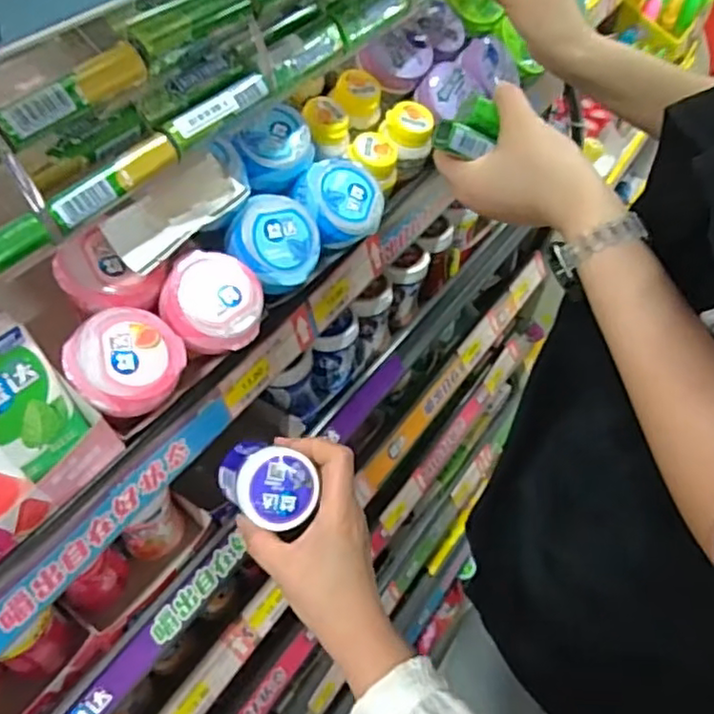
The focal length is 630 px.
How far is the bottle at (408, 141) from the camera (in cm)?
54.8
